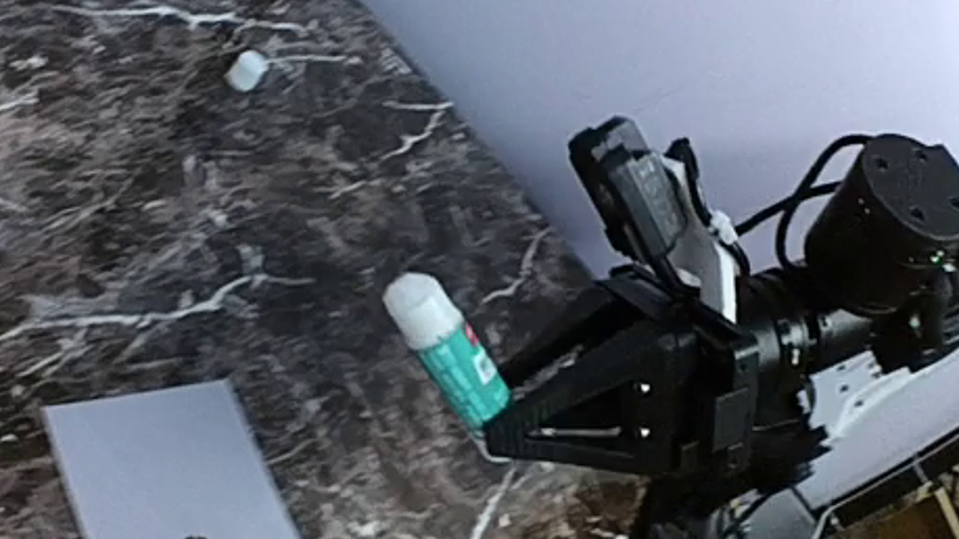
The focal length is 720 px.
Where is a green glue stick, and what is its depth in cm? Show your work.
Position in the image: (435, 329)
Opposite edges: (422, 365), (472, 330)
Apparent span = √((472 - 422)² + (365 - 330)²) = 61 px
Real span ≈ 2.2 cm
Distance from the camera = focal length · real span / apparent span = 720 · 2.2 / 61 = 26.0 cm
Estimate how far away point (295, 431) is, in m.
0.390
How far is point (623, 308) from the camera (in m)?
0.295
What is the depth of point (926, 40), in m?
0.591
